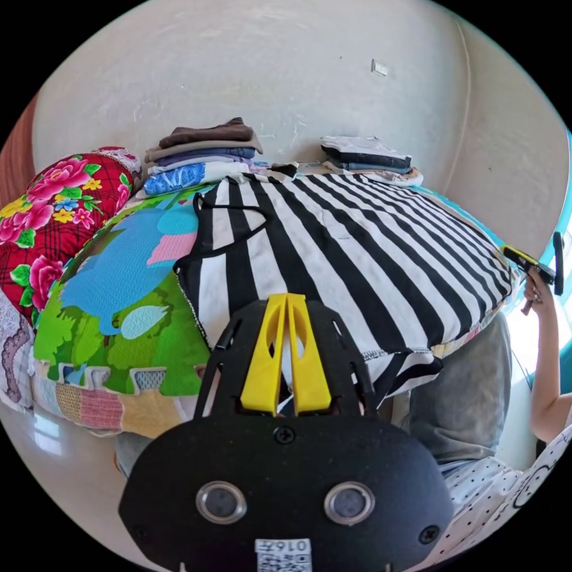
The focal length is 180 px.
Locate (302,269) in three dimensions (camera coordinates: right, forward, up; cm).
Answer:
(2.3, 23.8, 2.2)

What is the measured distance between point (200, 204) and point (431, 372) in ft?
1.899

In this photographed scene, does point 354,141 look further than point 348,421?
Yes

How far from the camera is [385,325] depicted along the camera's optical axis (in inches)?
7.10

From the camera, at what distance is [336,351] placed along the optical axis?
7.8cm

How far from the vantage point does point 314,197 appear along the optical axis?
437mm

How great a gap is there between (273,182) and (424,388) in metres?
0.783

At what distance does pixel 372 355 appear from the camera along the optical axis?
0.158 metres

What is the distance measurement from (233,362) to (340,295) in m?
0.161

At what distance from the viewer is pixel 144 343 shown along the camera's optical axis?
0.539 ft

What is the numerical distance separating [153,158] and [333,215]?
68.2 cm

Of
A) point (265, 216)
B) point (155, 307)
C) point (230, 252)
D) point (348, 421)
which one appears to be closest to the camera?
point (348, 421)

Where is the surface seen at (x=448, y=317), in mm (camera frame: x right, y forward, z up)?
(220, 180, -40)

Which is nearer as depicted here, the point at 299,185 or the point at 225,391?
the point at 225,391

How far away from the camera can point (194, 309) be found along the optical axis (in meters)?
0.178

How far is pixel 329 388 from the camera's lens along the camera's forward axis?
63 mm

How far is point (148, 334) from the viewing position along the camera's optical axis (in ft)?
0.565

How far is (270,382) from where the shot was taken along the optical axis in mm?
66

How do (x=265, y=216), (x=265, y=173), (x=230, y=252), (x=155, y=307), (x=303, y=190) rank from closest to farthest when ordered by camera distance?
(x=155, y=307) < (x=230, y=252) < (x=265, y=216) < (x=303, y=190) < (x=265, y=173)

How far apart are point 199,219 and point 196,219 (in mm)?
18

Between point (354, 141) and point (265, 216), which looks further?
point (354, 141)

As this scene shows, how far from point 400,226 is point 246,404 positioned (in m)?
0.422

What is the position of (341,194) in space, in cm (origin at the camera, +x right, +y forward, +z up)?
(15.8, 46.8, 26.4)
